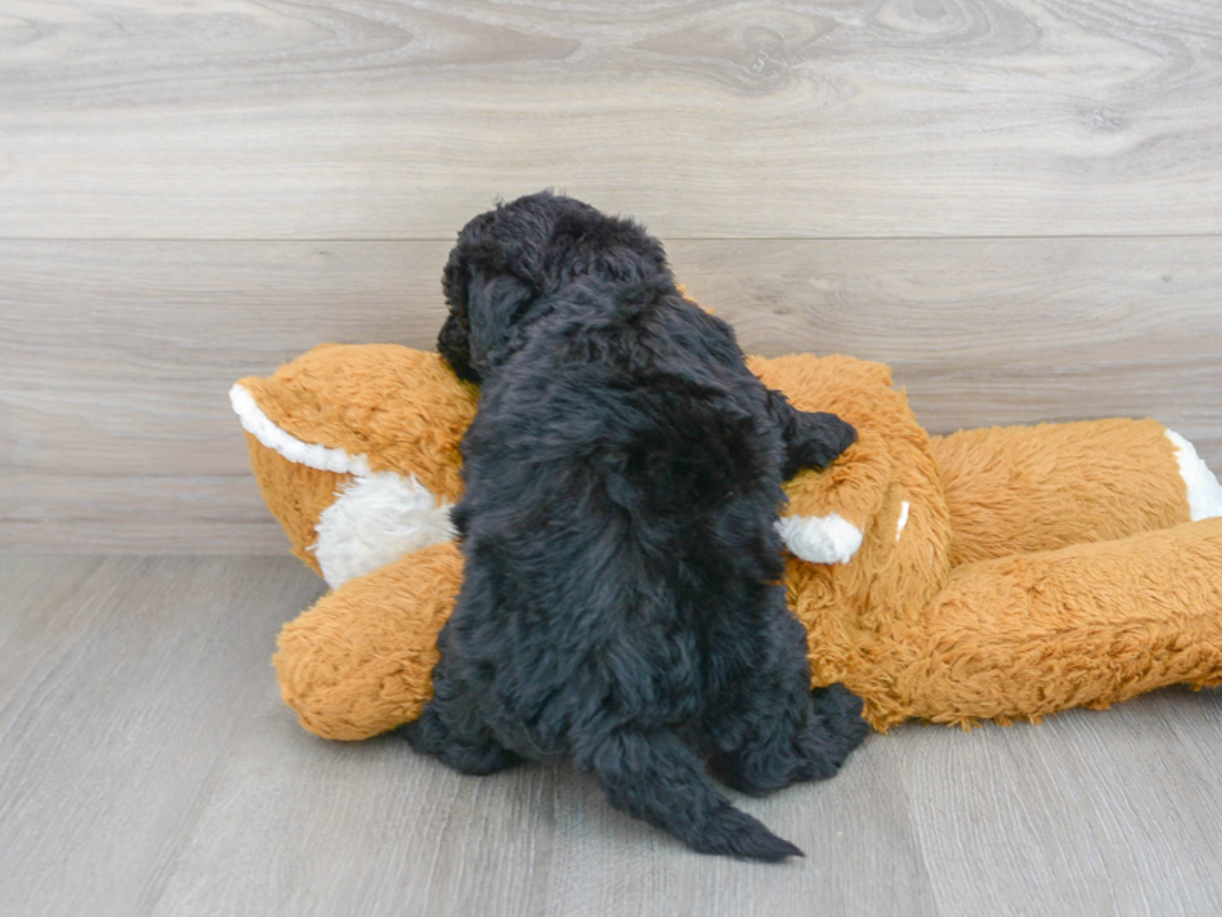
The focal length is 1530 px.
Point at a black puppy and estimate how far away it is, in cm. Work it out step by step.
Pixel: (622, 533)
Edge pixels: (544, 197), (696, 847)
Size in pixels = √((696 − 544)² + (847 − 197)²) = 668 px
True size ≈ 30.6 cm
Depth = focal length × true size / size in pixels = 1530 × 30.6 / 668 = 70.1 cm
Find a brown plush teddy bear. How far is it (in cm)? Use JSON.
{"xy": [858, 567], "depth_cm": 77.1}
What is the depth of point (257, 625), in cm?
89.5
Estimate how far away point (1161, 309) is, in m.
0.91
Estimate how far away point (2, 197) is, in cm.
88.7
